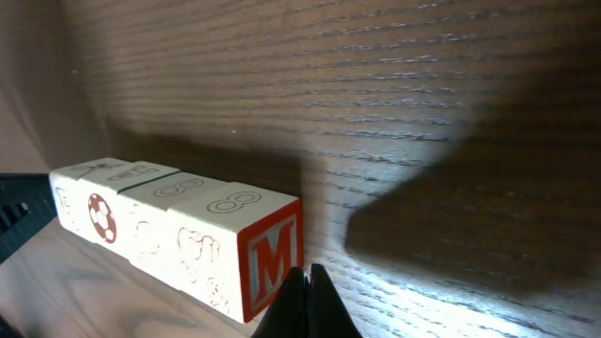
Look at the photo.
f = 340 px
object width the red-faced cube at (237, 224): 3.8 centimetres
